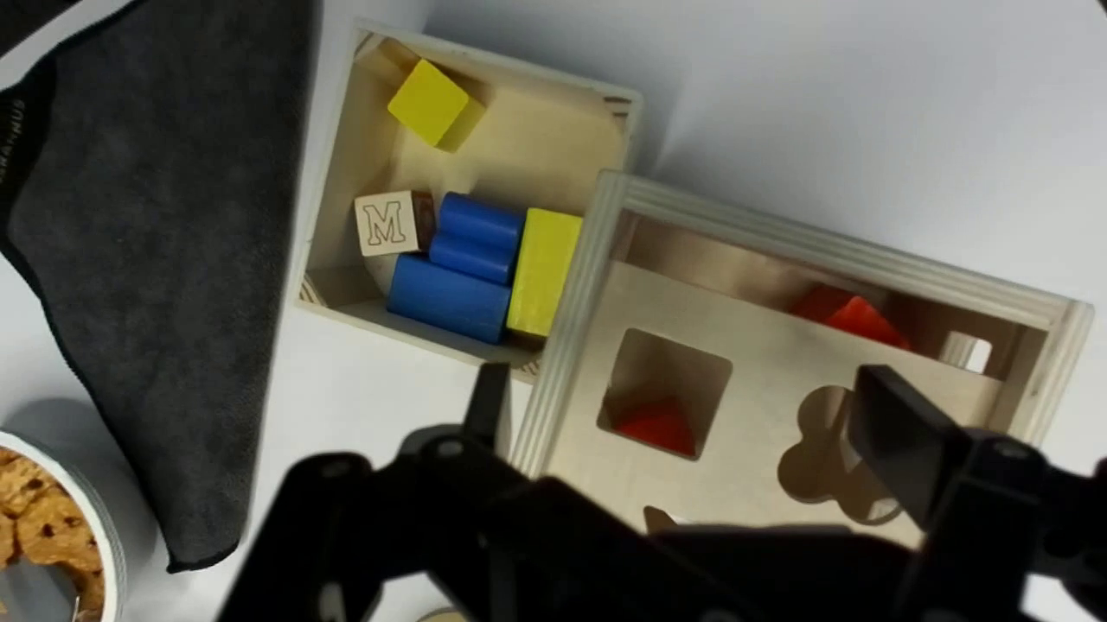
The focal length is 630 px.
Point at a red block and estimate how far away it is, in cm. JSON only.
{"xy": [832, 305], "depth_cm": 25.8}
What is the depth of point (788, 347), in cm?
19.3
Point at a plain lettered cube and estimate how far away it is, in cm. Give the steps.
Location: (393, 214)
Edge pixels: (392, 193), (399, 252)
Span in pixels = √((399 − 392)² + (252 − 193)²) = 59 px
True span ≈ 2.9 cm
Distance = focal length × true span ÷ span in pixels = 630 × 2.9 ÷ 59 = 31.0 cm
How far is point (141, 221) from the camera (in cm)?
36.2
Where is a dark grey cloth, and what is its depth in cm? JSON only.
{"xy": [151, 221], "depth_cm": 36.1}
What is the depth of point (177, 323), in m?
0.369
